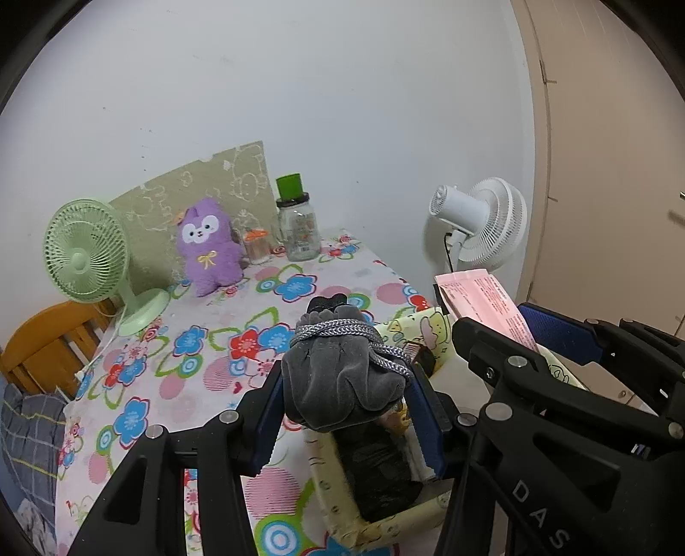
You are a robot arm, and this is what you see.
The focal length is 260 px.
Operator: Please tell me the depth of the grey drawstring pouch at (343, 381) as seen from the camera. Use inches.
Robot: 3.8in
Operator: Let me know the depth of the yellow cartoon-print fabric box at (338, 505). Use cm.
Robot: 11.2cm
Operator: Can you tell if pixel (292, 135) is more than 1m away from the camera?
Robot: no
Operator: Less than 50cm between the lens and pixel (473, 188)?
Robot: no
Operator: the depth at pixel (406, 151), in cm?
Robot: 66.9cm
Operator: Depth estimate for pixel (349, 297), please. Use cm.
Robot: 43.7cm
